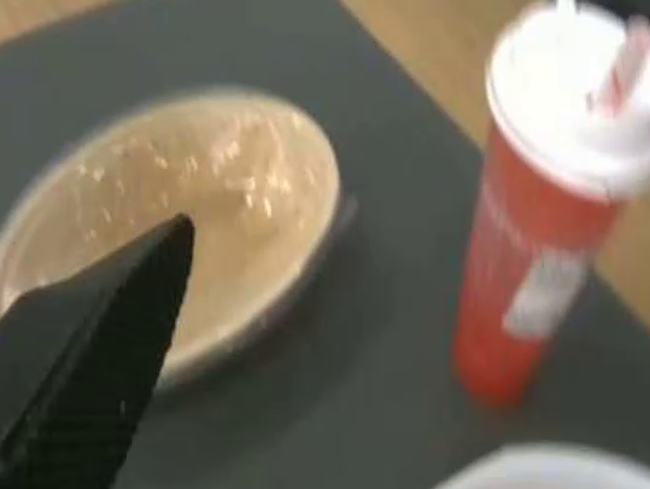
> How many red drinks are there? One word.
One
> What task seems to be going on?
The gripper seems to be clearing items from a dark tray after a meal.
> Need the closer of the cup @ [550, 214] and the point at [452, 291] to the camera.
Should be the cup @ [550, 214].
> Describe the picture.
A black gripper finger reaches over a beige bowl on a dark grey tray, with a red drink with a white lid to the right and part of a white rim at the bottom.
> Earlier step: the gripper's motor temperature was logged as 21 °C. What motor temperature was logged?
The logged motor temperature was 21 °C.
